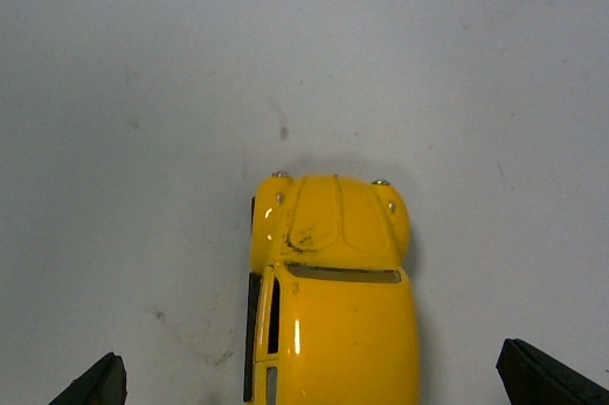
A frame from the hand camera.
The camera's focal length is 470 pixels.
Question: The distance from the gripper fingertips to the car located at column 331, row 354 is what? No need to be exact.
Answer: 1 centimetre.

